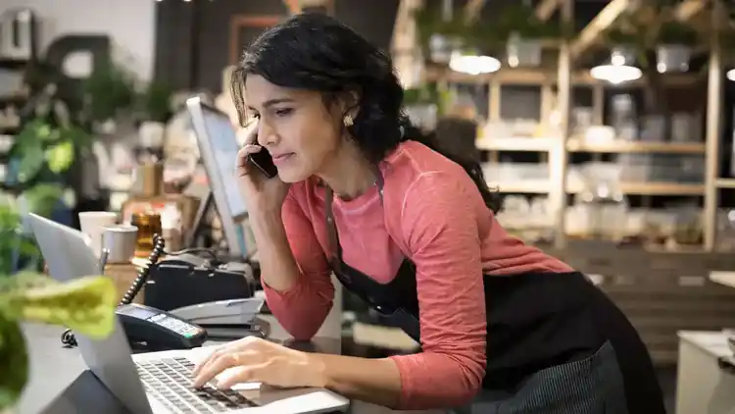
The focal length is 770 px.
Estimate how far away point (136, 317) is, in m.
1.212
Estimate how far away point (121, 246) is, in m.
1.531
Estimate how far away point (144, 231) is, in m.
1.730
